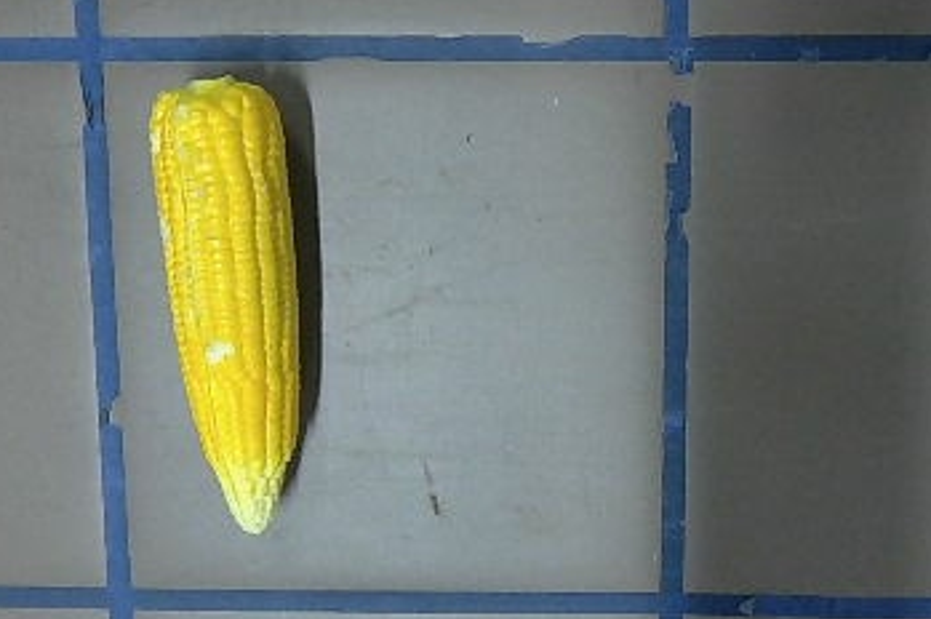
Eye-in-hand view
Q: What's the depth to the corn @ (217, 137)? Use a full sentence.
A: From where the picture was taken, the corn @ (217, 137) is about 0.466 m away.
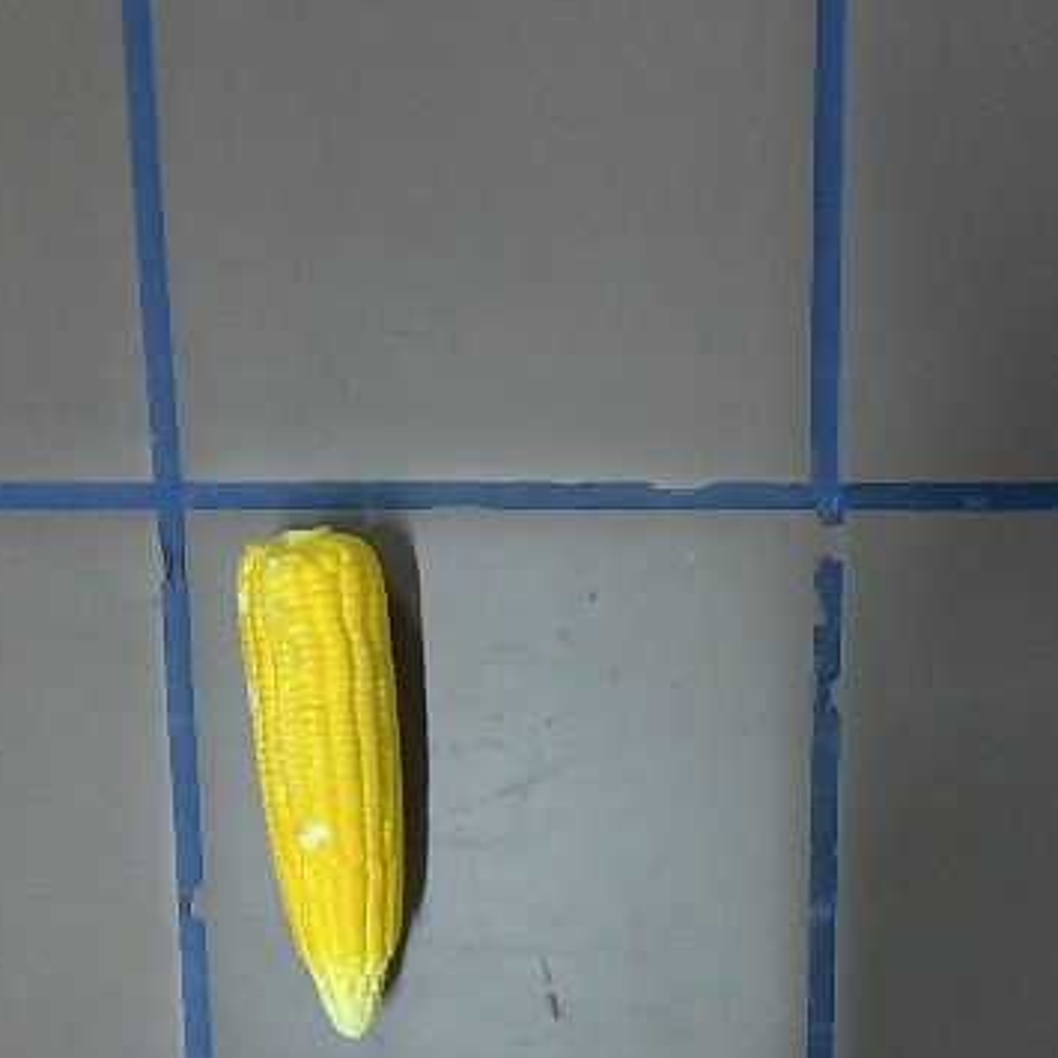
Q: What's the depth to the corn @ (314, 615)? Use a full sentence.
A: From where the picture was taken, the corn @ (314, 615) is about 0.465 m away.
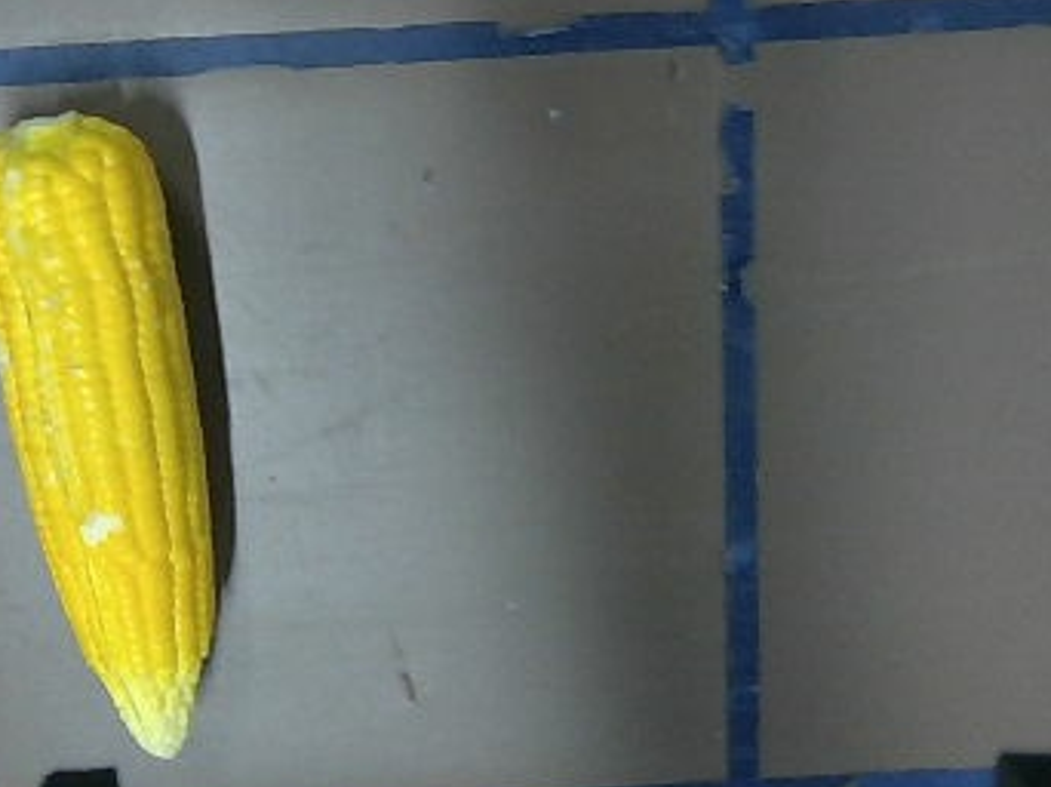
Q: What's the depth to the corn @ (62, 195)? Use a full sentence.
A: From where the picture was taken, the corn @ (62, 195) is about 0.330 m away.
